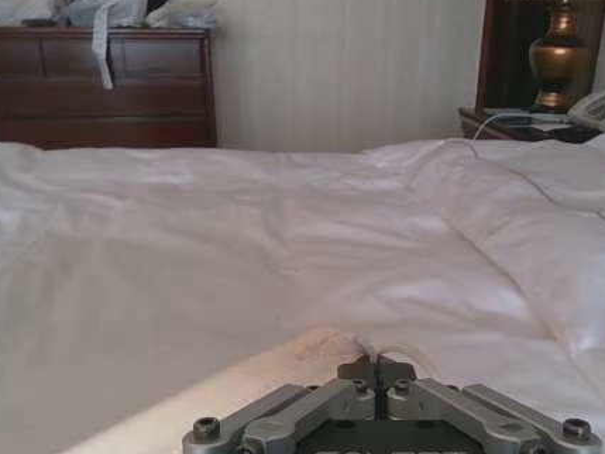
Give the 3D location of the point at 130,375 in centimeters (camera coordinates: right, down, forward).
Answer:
(-15.5, 13.5, 50.8)

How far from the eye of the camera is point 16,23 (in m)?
2.708

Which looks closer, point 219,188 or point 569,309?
point 569,309

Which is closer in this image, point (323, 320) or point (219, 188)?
point (323, 320)

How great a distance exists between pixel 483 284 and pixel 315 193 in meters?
0.501

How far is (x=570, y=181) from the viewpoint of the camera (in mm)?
966

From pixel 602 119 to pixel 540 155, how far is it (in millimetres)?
787

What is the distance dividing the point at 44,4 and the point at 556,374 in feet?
9.663

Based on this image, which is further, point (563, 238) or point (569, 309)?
point (563, 238)

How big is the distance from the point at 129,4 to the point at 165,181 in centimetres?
186.4

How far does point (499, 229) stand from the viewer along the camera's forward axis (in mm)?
762

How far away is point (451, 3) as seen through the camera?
322.6 cm

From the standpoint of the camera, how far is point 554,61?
79.65 inches

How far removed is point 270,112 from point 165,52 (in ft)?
2.620

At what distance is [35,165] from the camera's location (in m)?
1.249

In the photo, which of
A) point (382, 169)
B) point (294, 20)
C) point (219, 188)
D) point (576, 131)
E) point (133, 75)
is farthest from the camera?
point (294, 20)

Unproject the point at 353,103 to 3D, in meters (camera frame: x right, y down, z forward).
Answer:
(0.314, -0.751, 3.377)

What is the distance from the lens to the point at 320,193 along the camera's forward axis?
1.100m

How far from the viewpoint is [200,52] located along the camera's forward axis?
2724 mm

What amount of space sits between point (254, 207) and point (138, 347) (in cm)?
46.6

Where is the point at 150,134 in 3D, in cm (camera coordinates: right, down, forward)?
(-75.3, -45.9, 282.9)

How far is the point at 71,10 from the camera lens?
2.721 m

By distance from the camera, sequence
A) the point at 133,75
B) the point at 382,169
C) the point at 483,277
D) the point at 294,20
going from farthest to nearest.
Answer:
1. the point at 294,20
2. the point at 133,75
3. the point at 382,169
4. the point at 483,277
